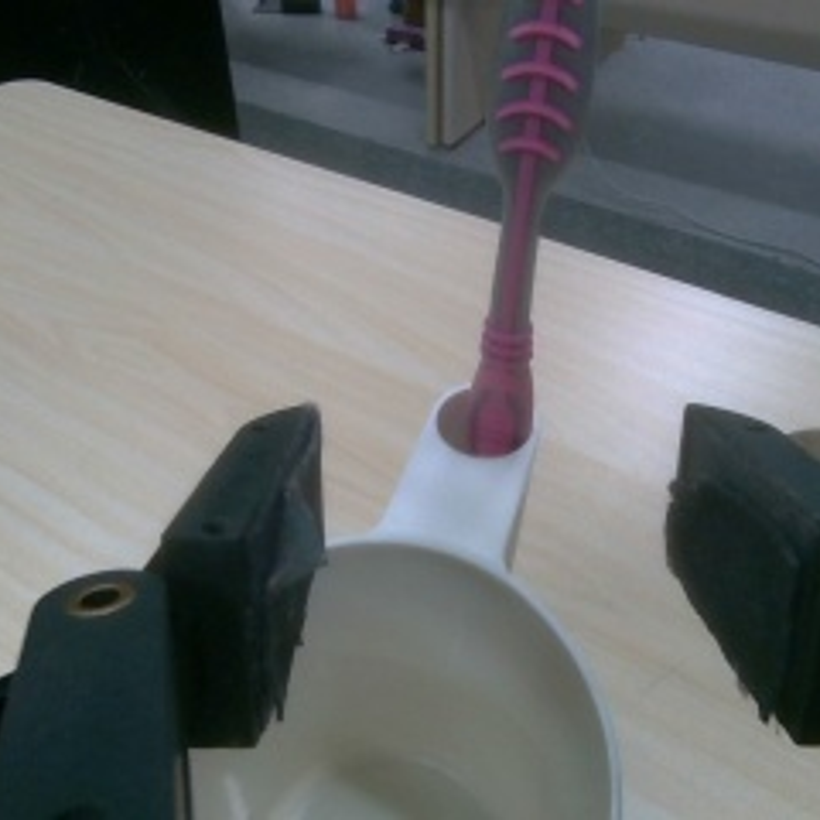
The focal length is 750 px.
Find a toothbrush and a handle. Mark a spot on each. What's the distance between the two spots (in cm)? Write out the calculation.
Toothbrush: at (527, 124), depth ≈ 9.9 cm
Handle: at (456, 503), depth ≈ 13.3 cm
Difference across the image ≈ 5.5 cm
Depth difference = 13.3 - 9.9 = 3.4 cm
Distance = sqrt(difference across the image^2 + depth difference^2) = sqrt(5.5^2 + 3.4^2) = 6.5 cm
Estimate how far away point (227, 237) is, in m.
0.36
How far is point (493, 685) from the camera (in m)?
0.14
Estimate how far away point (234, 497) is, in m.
0.08
